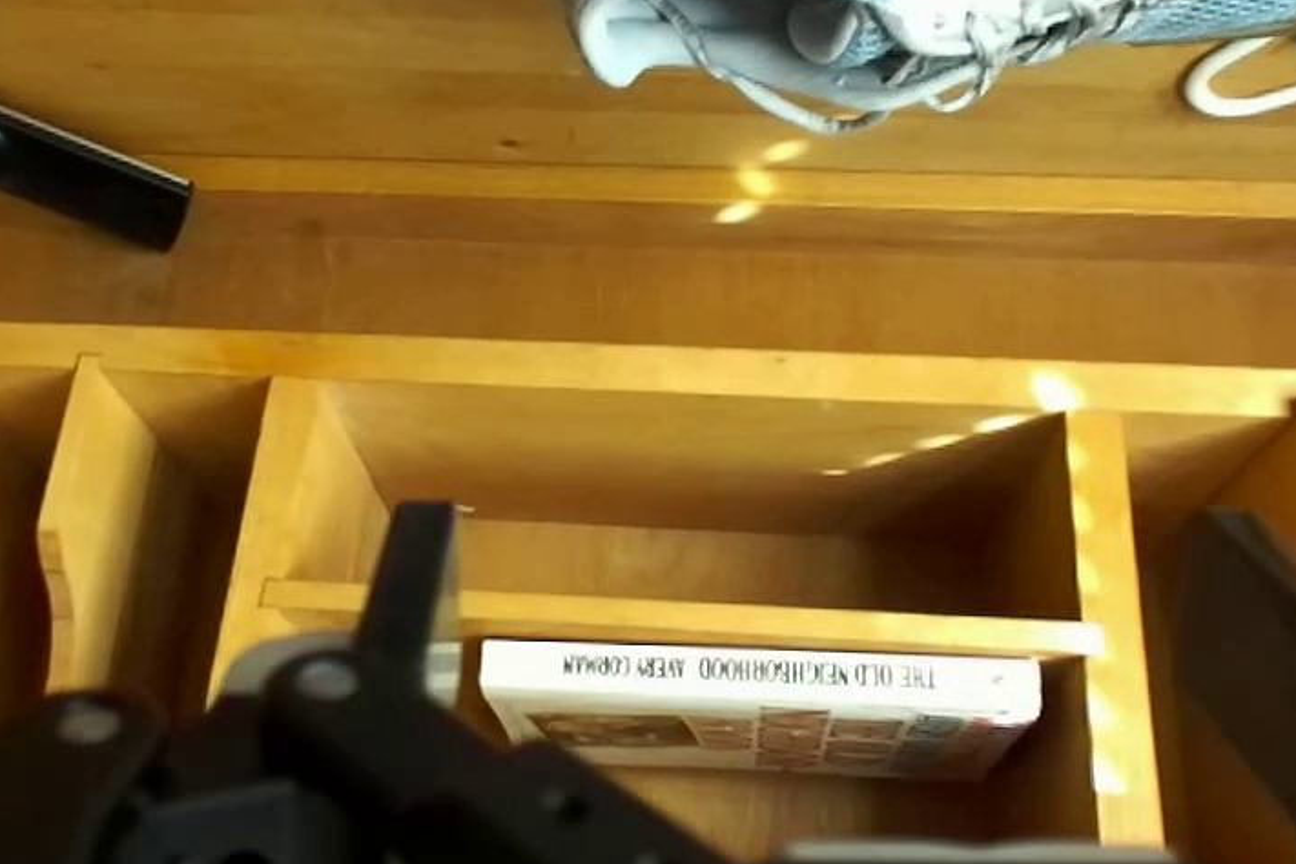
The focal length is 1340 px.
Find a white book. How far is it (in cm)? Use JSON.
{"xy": [651, 706], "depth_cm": 44.4}
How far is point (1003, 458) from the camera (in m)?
0.489
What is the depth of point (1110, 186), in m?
0.599
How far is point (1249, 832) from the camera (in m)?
0.481
